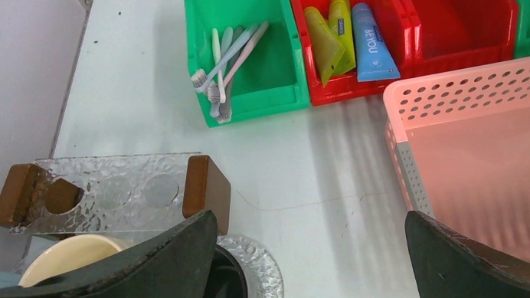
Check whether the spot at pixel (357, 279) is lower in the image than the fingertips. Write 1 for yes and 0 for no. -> 1
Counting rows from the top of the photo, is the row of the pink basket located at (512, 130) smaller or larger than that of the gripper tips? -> smaller
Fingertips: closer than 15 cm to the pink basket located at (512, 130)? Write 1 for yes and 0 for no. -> 0
